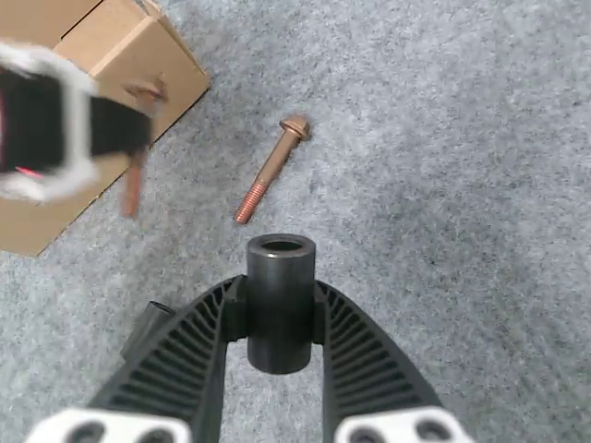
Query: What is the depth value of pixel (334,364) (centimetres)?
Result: The depth is 9.5 cm.
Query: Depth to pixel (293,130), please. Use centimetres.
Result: The camera is 25.8 cm from pixel (293,130).
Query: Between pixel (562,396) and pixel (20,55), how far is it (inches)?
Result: It's about 9.5 in.
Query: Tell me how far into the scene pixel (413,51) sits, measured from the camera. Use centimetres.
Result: The depth is 26.3 cm.
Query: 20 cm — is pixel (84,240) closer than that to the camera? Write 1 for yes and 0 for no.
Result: 0
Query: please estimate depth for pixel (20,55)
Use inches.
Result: Its depth is about 5.0 in.
